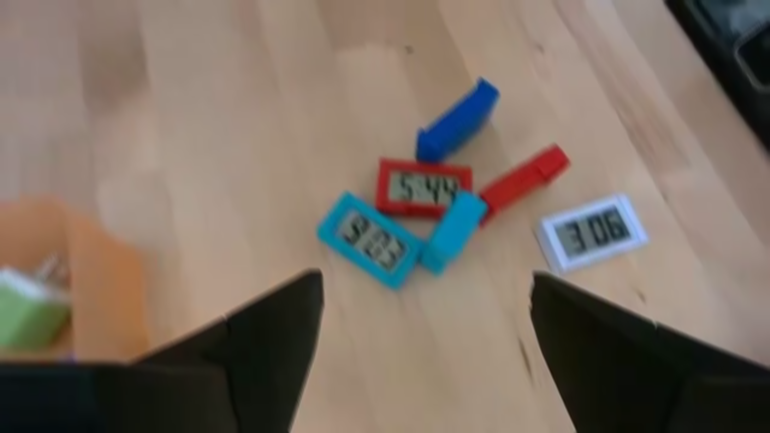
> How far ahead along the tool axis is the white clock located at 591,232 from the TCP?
around 13.9 cm
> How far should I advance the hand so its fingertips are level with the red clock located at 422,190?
around 15.2 cm
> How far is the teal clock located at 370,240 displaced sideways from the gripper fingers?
2.2 cm left
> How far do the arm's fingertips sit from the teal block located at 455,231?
around 9.8 cm
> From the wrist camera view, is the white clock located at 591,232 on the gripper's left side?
nope
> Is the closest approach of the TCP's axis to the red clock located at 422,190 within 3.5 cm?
yep
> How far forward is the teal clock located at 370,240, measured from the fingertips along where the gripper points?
around 13.1 cm
